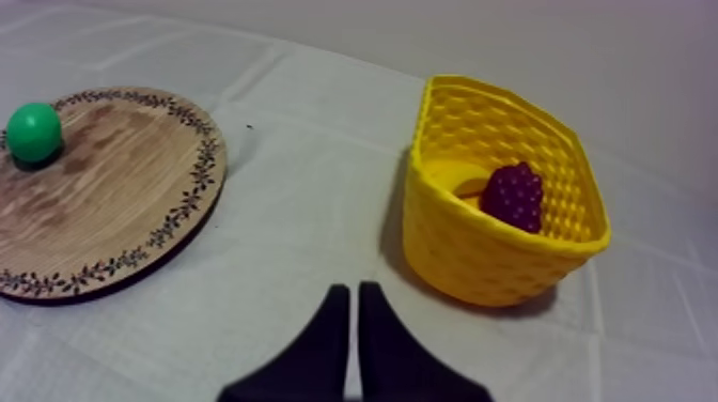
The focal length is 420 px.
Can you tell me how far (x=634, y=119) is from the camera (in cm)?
58.3

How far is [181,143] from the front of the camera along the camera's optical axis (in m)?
0.387

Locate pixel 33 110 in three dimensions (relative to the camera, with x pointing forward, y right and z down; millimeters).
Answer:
(302, -331, -90)

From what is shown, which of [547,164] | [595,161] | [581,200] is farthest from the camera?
[595,161]

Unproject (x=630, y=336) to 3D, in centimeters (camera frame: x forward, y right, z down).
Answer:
(34.8, 26.5, 13.6)

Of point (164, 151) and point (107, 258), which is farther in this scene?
point (164, 151)

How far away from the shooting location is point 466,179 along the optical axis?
44.8 cm

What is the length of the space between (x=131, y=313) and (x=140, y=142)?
19.9cm

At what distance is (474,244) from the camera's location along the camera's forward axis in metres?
0.278

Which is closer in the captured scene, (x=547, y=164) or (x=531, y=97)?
(x=547, y=164)

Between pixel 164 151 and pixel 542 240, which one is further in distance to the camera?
pixel 164 151

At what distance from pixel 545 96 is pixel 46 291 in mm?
672

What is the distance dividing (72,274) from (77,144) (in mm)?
177

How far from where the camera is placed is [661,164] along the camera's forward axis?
0.610 m

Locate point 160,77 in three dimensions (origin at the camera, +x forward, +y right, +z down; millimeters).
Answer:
(475, -274, -163)

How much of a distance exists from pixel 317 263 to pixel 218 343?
10.6 centimetres

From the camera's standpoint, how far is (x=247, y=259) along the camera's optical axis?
318 millimetres

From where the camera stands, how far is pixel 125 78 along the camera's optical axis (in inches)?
18.10

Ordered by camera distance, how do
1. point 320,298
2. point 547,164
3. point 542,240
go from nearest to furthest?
point 542,240 < point 320,298 < point 547,164

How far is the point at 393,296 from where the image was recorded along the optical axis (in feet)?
1.072

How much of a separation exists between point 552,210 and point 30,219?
0.507 m

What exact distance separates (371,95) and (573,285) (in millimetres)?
348

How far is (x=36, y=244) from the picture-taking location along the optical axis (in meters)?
0.265
